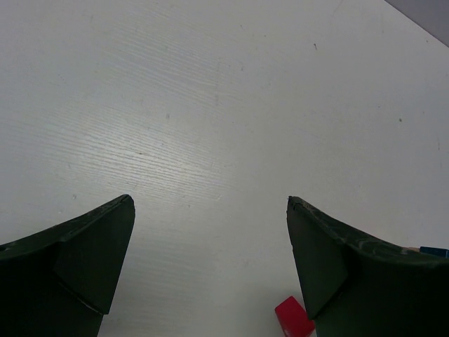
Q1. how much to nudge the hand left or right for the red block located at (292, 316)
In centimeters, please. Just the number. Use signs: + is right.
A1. +9.1

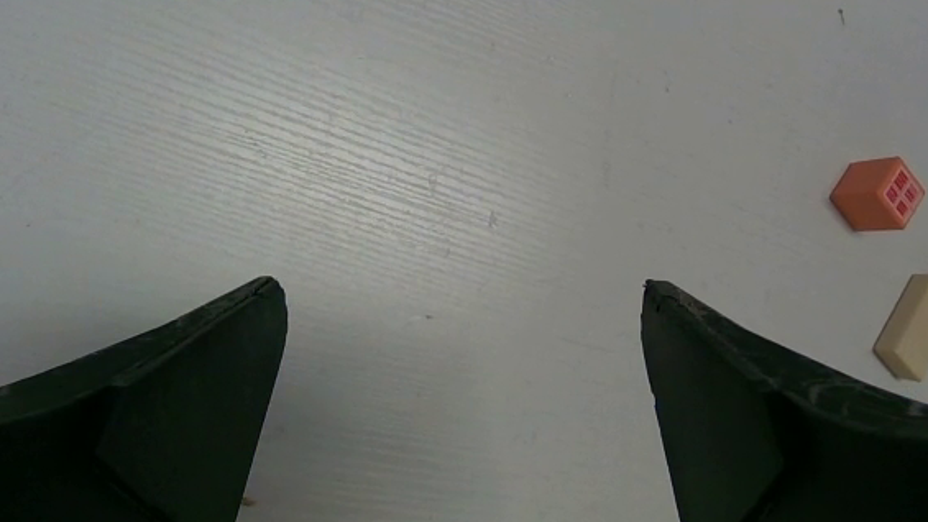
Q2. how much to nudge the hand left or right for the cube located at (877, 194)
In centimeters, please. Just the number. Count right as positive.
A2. +21.9

